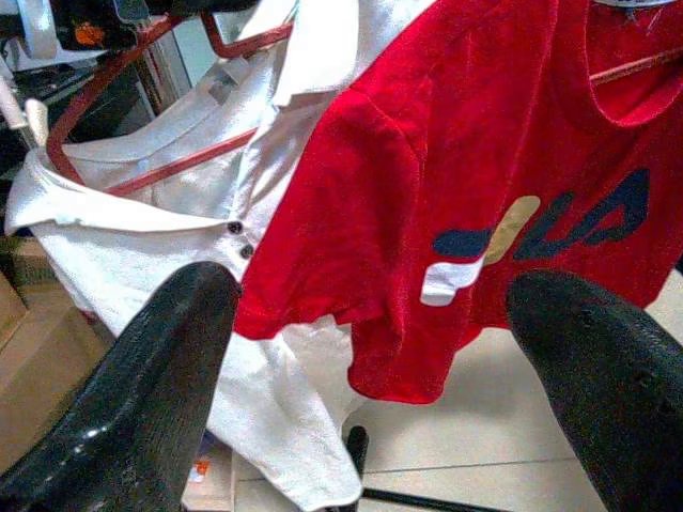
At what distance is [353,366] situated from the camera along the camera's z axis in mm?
379

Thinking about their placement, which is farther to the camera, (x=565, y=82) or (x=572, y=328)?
(x=565, y=82)

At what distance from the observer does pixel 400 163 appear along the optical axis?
0.705 feet

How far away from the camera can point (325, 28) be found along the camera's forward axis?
0.259m

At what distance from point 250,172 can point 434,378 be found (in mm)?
255

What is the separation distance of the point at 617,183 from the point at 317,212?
24.9 cm

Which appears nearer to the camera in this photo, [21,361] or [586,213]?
[586,213]

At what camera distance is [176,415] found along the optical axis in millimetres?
70

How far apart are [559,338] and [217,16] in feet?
0.848

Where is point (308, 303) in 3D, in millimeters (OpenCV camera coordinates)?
(-21, 31, 282)

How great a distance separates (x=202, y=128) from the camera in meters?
0.283

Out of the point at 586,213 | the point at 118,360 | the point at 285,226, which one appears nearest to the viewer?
the point at 118,360

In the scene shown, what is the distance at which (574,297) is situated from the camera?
8.0 cm

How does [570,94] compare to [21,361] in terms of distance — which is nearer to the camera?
[570,94]

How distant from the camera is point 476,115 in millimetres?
232

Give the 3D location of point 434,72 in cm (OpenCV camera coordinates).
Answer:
(4.4, -8.8, 20.6)

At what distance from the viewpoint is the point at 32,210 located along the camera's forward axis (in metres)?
0.251

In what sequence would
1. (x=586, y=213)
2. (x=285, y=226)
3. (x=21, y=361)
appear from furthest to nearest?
(x=21, y=361)
(x=586, y=213)
(x=285, y=226)

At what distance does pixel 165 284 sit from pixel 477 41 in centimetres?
19.1

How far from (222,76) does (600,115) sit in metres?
0.235

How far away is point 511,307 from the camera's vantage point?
0.327 feet

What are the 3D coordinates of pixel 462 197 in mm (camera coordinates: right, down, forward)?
(76, -37, 272)
